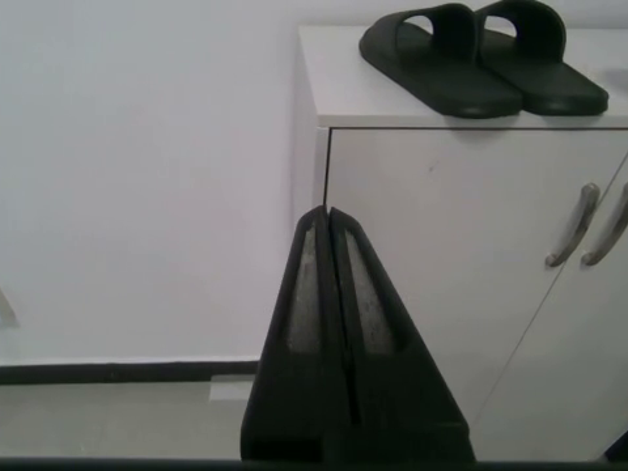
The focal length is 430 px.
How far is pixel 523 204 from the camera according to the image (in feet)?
1.144

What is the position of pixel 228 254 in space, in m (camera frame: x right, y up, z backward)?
(-0.139, -0.031, -0.681)

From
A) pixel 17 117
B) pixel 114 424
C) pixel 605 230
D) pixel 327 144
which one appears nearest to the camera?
pixel 327 144

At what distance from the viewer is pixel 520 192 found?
340 mm

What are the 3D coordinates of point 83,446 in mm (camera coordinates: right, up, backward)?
(-433, -395, -767)

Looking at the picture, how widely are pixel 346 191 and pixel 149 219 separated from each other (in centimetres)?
41.3

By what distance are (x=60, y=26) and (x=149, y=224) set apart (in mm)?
277

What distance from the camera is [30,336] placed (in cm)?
76.3

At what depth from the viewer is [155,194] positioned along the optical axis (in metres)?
0.605

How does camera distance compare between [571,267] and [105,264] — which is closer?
[571,267]

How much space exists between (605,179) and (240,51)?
39.5 centimetres

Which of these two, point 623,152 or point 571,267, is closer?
point 623,152

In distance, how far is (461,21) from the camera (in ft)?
1.154

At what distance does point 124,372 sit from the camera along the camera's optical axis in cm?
83.3

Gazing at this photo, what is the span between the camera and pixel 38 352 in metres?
0.790

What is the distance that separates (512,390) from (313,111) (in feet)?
1.438

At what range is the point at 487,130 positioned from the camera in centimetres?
30.2

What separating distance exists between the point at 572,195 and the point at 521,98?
0.346 ft

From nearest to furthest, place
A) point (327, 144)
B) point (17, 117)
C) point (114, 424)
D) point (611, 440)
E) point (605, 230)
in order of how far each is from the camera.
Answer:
point (327, 144), point (605, 230), point (17, 117), point (611, 440), point (114, 424)

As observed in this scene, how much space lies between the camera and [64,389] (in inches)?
32.97

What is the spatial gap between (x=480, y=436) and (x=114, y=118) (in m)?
0.659

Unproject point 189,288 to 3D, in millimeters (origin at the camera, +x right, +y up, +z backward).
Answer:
(-216, -91, -723)

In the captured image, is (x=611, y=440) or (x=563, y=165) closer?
(x=563, y=165)
